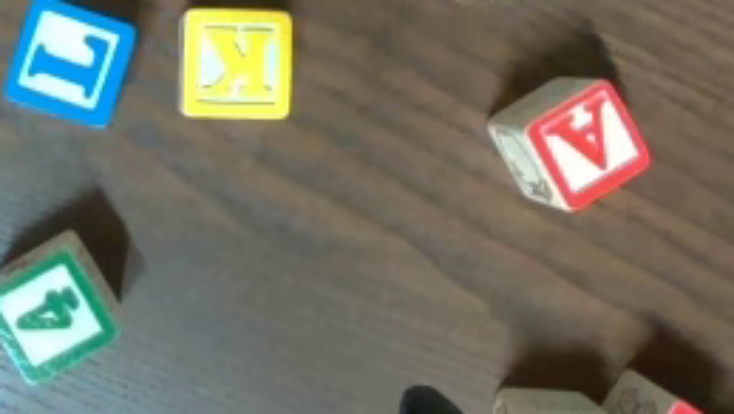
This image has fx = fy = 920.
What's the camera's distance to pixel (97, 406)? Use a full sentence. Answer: The distance between the camera and pixel (97, 406) comes out to 28.8cm.
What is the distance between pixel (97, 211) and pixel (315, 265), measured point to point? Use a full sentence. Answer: The direct distance between pixel (97, 211) and pixel (315, 265) works out to 7.1cm.
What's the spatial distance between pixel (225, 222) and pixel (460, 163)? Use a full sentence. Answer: The real-world distance between pixel (225, 222) and pixel (460, 163) is approximately 7.8cm.
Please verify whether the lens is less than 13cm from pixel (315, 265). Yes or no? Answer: no
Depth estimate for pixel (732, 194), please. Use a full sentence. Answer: The camera depth at pixel (732, 194) is 33.1cm.
